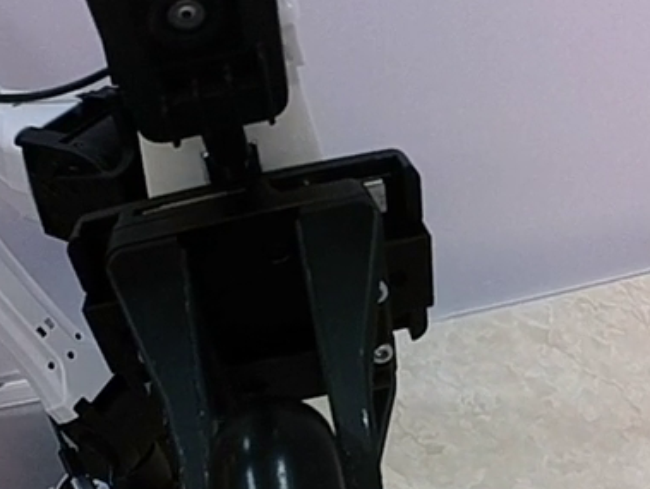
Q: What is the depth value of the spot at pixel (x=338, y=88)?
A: 56.6 cm
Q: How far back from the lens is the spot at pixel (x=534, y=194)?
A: 67.4 cm
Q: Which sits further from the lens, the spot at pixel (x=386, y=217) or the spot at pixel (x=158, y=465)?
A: the spot at pixel (x=158, y=465)
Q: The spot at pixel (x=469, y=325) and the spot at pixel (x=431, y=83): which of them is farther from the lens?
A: the spot at pixel (x=469, y=325)
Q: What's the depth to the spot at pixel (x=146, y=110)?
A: 12.2 cm
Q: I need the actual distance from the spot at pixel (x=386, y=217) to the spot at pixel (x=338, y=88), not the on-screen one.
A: 42.5 cm
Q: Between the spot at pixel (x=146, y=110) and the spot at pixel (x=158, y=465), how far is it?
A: 43.3 cm
